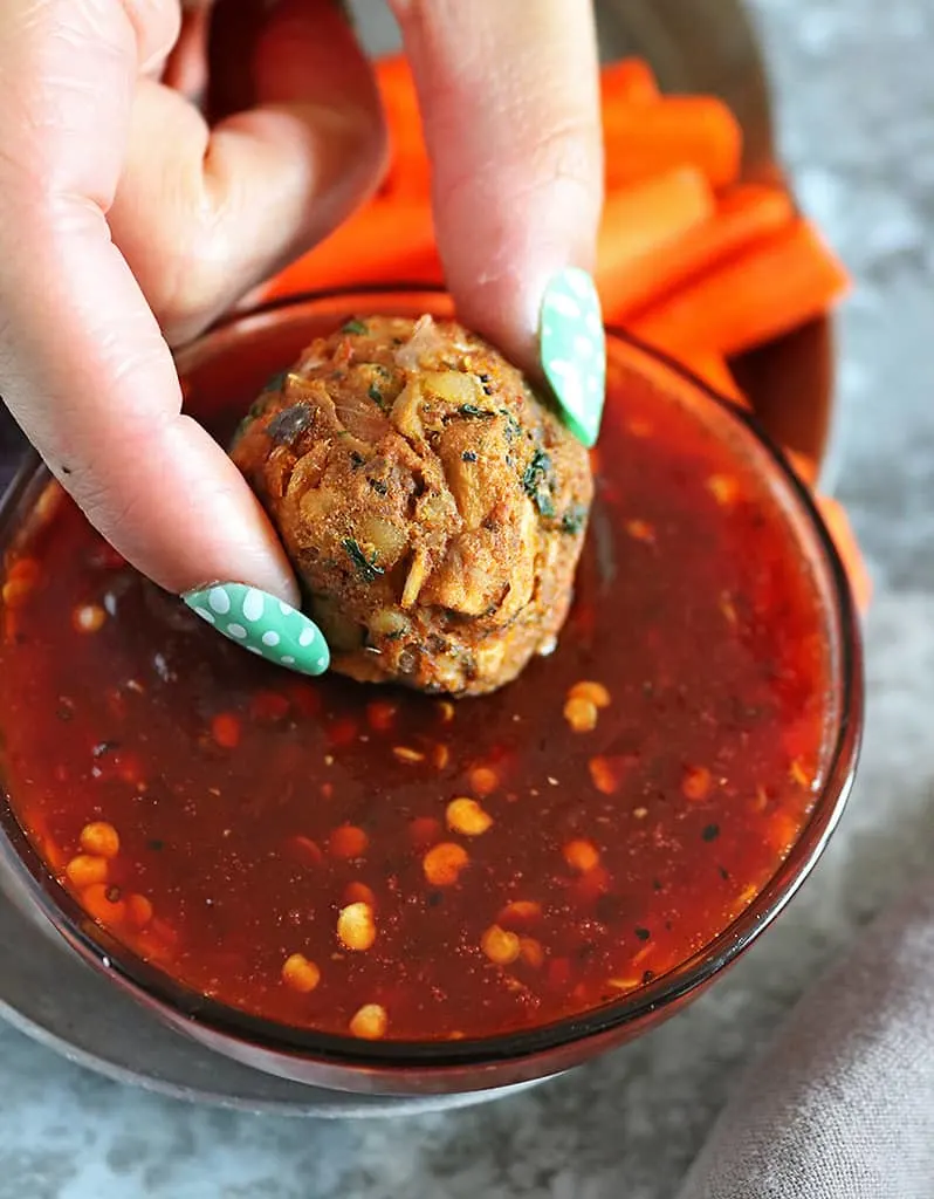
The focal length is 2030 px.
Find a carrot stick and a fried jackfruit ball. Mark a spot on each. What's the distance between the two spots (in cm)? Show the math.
Carrot stick: pixel (749, 295), depth ≈ 26.6 cm
Fried jackfruit ball: pixel (420, 504), depth ≈ 18.9 cm
Offset in the image plane ≈ 5.2 cm
Depth offset = 26.6 − 18.9 = 7.7 cm
Distance = √(offset in the image plane² + depth offset²) = √(5.2² + 7.7²) = 9.3 cm
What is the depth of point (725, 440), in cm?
22.7
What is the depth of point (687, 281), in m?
0.28
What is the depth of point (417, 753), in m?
0.20
